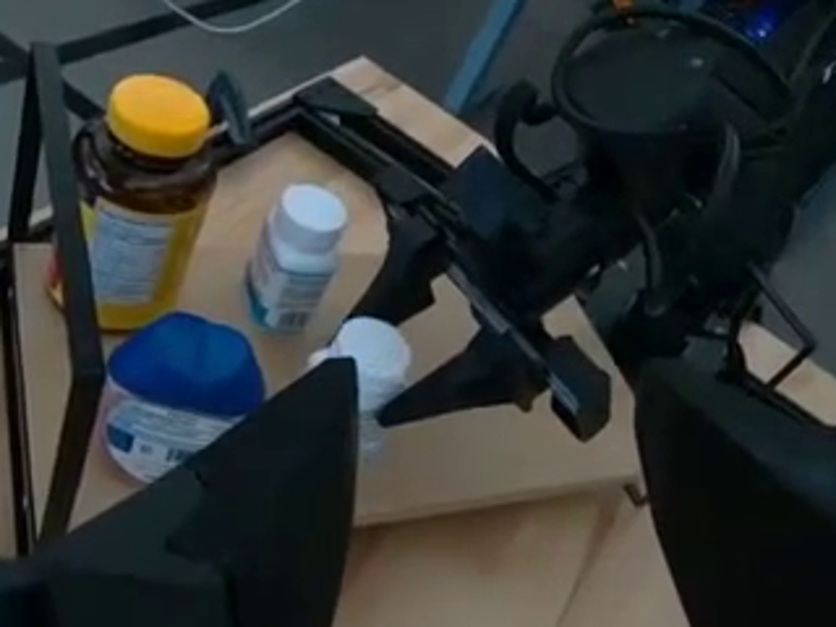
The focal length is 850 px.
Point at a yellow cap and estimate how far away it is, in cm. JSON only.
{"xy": [155, 108], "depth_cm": 41.1}
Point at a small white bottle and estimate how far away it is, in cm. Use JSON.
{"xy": [296, 262], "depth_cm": 47.7}
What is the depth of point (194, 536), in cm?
6.2
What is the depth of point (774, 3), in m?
2.54
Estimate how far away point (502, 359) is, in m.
0.41
